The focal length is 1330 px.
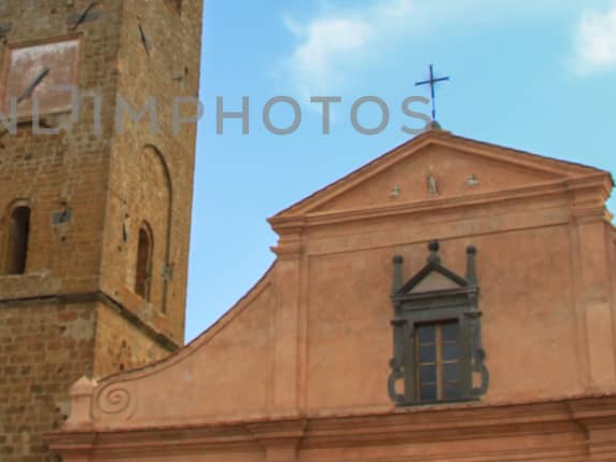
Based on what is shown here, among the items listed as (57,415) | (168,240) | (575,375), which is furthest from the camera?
(168,240)

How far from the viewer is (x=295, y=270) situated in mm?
18425

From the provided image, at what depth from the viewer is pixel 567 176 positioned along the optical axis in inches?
684

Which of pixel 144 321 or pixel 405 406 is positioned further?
pixel 144 321

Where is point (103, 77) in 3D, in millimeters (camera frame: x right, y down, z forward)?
(-3729, -2808, 24083)

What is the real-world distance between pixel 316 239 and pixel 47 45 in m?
8.79

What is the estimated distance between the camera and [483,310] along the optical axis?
17.3 m

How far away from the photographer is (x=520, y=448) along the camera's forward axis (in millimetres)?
16496

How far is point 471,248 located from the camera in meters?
17.7

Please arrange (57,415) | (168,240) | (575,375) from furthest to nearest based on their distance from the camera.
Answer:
(168,240), (57,415), (575,375)

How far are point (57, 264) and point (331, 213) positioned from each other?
6383mm

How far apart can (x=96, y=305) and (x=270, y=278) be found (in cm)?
470

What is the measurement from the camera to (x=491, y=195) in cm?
1766

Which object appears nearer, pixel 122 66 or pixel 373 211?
pixel 373 211

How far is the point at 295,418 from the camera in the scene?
682 inches

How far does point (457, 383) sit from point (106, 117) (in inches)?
370

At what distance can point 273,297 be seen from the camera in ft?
60.5

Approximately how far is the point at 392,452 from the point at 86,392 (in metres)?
4.50

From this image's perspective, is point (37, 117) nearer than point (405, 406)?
No

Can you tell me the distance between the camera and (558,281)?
1714 cm

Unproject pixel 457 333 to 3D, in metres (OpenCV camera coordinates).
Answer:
(1.87, 1.28, 17.37)

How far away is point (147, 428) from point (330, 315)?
113 inches

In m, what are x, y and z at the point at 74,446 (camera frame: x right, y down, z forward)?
(-3.19, 2.93, 18.32)
